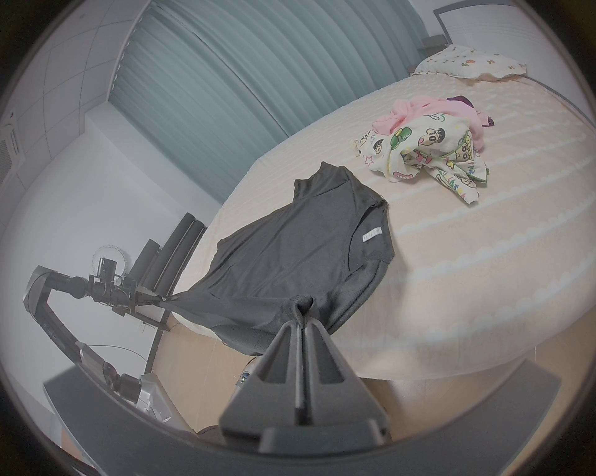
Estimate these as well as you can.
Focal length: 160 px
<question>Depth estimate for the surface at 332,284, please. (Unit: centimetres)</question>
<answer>22.8 centimeters.</answer>
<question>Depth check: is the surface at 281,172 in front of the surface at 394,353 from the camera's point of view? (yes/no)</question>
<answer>No.</answer>
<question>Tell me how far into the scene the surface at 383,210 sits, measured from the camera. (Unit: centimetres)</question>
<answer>25.7 centimeters.</answer>
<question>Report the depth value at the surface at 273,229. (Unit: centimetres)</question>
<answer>43.2 centimeters.</answer>
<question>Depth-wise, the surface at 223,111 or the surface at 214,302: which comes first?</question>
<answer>The surface at 214,302.</answer>
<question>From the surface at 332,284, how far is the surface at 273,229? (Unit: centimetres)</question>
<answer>25.1 centimeters.</answer>
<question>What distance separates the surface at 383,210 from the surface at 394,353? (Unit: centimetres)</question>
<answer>21.7 centimeters.</answer>
